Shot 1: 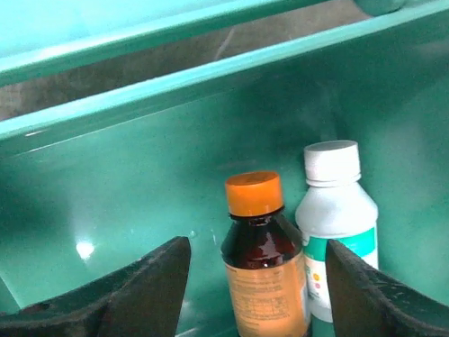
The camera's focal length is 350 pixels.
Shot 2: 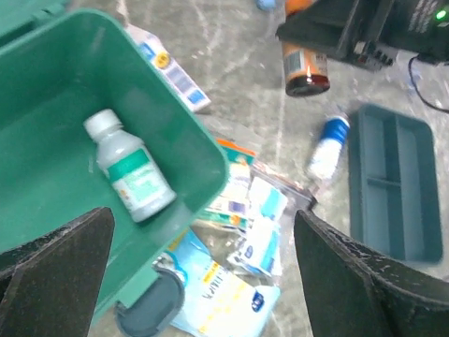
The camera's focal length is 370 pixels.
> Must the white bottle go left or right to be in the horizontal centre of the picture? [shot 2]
right
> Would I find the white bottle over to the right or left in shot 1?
right
